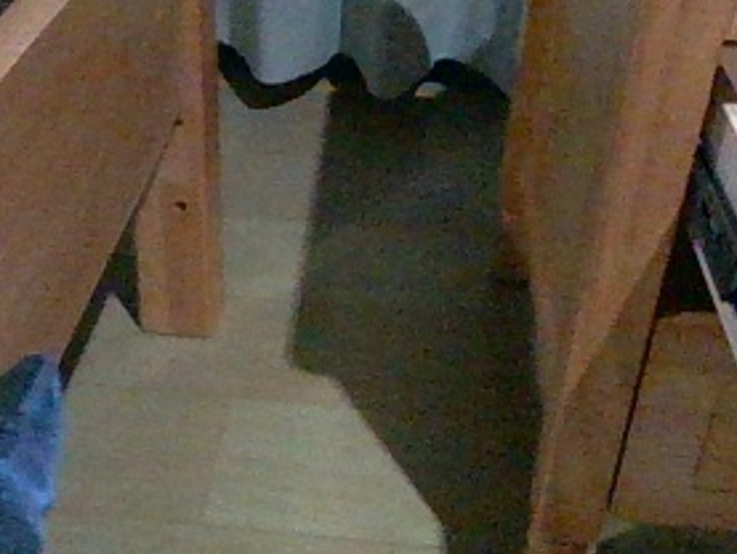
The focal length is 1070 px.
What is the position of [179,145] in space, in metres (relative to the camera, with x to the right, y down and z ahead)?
(-0.134, -0.094, 0.746)

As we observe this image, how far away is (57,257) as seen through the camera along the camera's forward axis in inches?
18.87

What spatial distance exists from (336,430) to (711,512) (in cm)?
26.9

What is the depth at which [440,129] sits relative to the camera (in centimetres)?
113.4

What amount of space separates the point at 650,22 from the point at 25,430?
380 mm

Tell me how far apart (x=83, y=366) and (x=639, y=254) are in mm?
481

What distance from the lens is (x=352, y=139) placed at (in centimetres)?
111.2

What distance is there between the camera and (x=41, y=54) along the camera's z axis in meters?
0.438

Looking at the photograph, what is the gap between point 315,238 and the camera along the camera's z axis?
38.16 inches

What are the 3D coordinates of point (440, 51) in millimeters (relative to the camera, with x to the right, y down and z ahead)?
(77, -242, 1130)

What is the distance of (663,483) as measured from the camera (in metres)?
0.612

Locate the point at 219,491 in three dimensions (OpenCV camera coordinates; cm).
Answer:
(-10.2, 14.4, 73.3)

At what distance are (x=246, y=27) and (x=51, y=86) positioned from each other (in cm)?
65.8

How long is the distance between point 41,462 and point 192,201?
2.258 ft

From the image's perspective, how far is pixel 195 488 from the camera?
0.734 m

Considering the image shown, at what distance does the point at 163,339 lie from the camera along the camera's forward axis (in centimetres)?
85.0

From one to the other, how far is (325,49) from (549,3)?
47.1 cm

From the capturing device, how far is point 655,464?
60.2 cm
